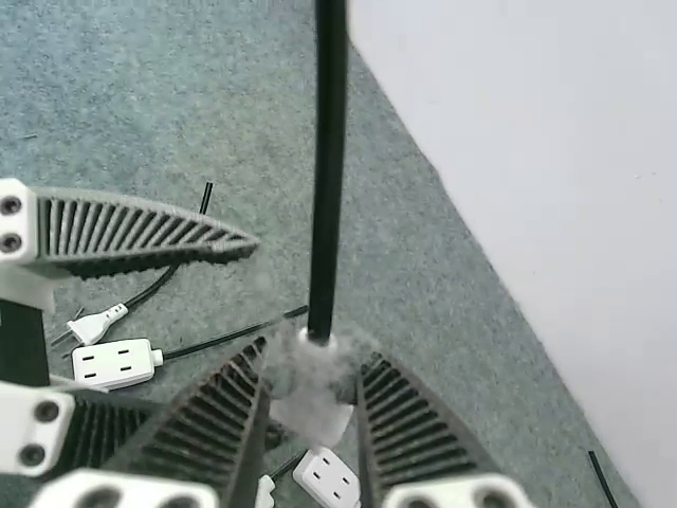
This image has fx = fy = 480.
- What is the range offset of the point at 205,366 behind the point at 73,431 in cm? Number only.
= 24
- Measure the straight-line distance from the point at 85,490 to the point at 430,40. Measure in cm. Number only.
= 55
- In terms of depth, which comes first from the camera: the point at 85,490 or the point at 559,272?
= point at 85,490
